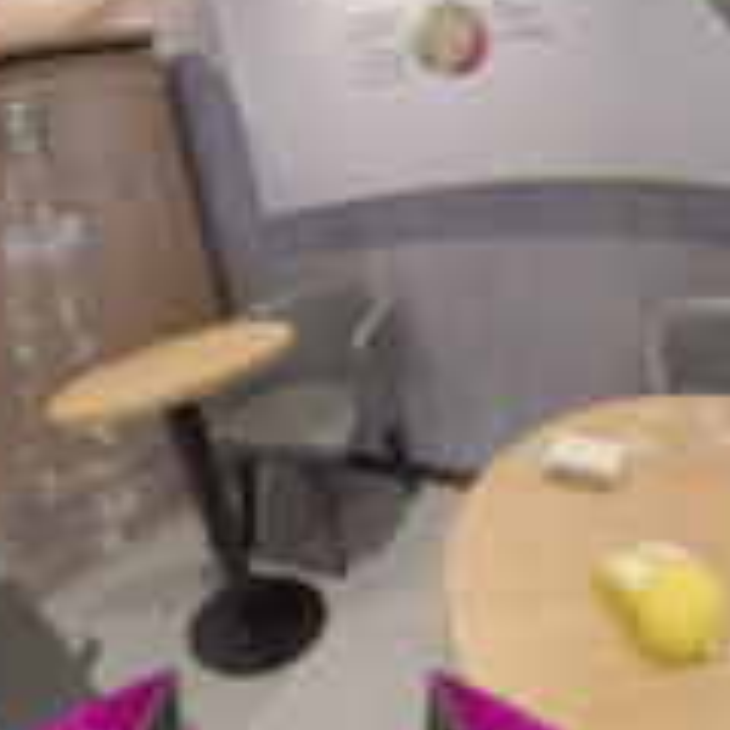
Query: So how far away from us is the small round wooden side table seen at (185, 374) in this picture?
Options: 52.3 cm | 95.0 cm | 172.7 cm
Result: 95.0 cm
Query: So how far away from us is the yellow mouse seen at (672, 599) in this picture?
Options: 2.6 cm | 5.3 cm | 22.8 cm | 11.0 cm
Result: 22.8 cm
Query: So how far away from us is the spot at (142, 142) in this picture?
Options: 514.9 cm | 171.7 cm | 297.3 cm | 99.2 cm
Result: 171.7 cm
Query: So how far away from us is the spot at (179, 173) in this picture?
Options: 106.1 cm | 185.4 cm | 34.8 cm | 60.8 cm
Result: 185.4 cm
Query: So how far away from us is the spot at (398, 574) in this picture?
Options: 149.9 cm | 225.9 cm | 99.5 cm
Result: 149.9 cm
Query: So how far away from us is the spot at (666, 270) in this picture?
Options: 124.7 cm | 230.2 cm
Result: 124.7 cm
